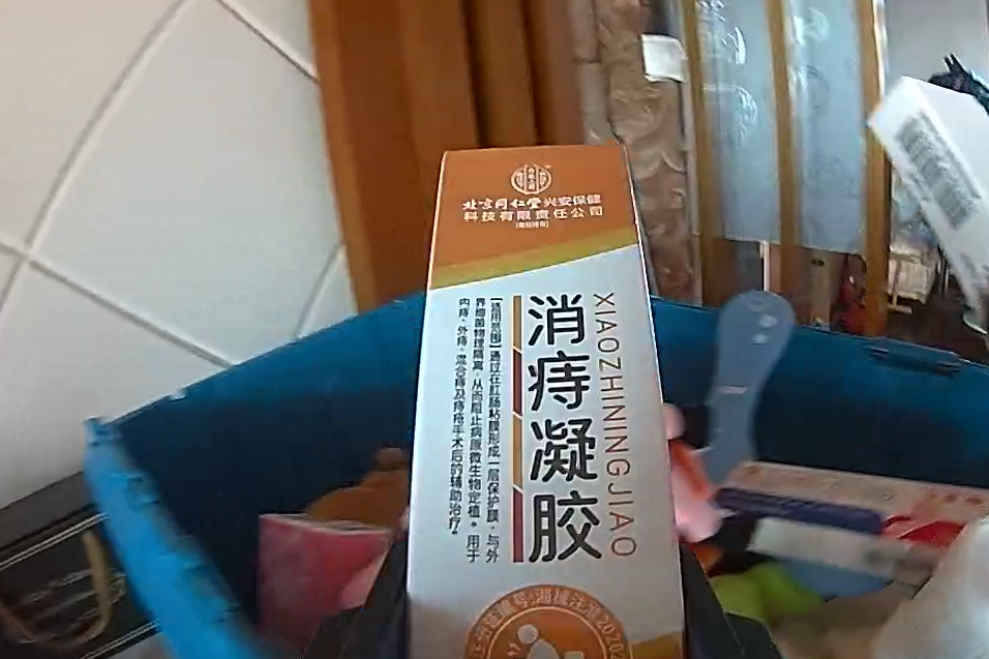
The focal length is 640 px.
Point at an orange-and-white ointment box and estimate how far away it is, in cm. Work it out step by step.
Position in the image: (540, 444)
Opposite edges: (410, 490), (669, 478)
Apparent span = sqrt((669 - 410)**2 + (490 - 478)**2) = 259 px
Actual span ~ 4.5 cm
Distance from the camera = focal length * actual span / apparent span = 640 * 4.5 / 259 = 11.1 cm
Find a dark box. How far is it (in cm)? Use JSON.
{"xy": [32, 587], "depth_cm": 48.2}
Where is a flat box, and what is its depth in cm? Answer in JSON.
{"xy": [839, 514], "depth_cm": 24.4}
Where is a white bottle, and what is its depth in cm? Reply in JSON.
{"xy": [965, 609], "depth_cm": 15.3}
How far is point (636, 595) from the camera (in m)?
0.10
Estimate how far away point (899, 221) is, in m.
3.07
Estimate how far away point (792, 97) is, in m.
1.23
